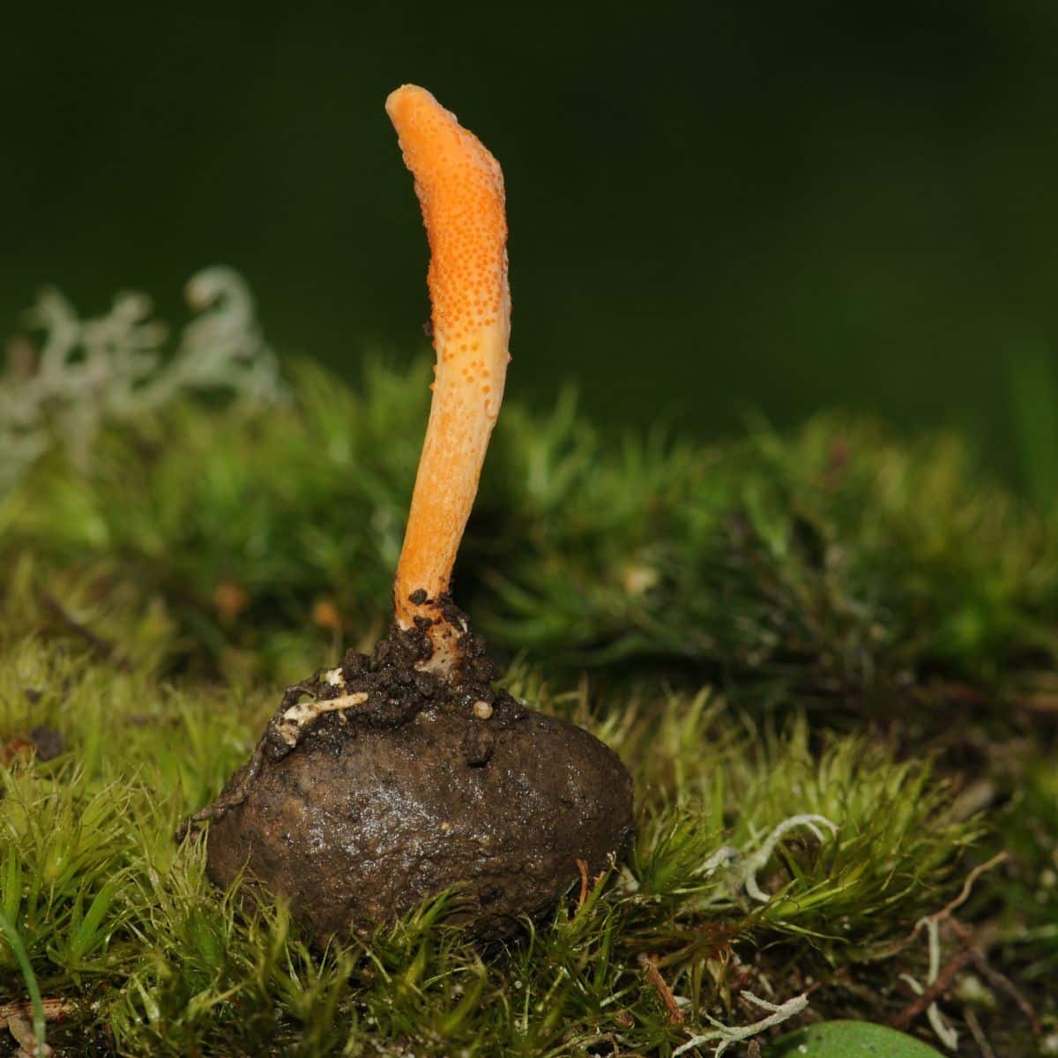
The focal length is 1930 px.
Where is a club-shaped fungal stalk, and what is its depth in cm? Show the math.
Location: (458, 347)
Endpoints: (441, 668), (454, 115)
Size in pixels = sqrt((454 - 441)**2 + (668 - 115)**2) = 553 px
Physical size ~ 3.1 cm
Distance from the camera = focal length * physical size / size in pixels = 1930 * 3.1 / 553 = 10.8 cm
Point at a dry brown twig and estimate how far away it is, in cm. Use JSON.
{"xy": [661, 987], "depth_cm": 10.6}
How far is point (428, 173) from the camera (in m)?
0.107
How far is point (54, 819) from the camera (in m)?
0.106
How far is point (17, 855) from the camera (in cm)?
10.4
